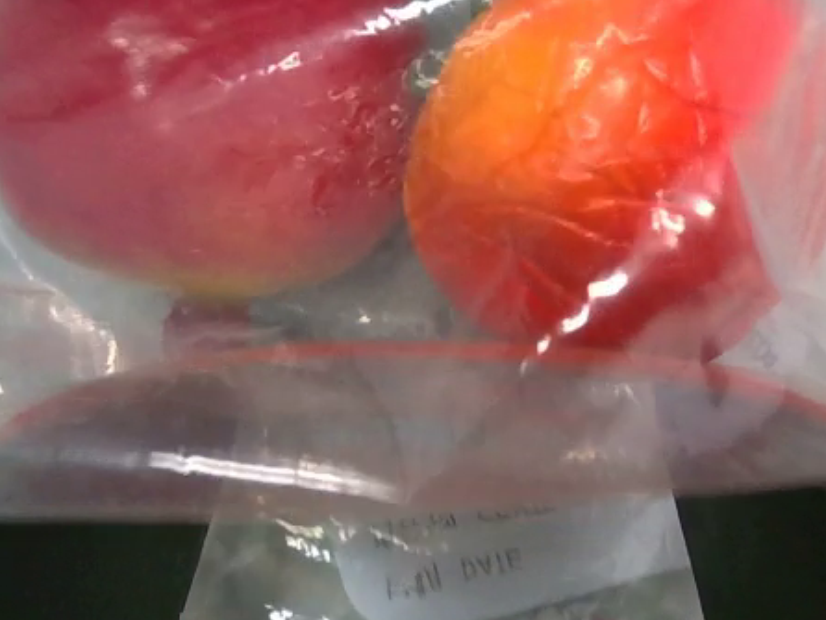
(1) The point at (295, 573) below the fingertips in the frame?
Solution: yes
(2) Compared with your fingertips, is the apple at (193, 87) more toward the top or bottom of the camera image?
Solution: top
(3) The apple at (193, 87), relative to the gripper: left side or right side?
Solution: left
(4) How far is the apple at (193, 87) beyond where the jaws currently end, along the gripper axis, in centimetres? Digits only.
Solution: 2.5
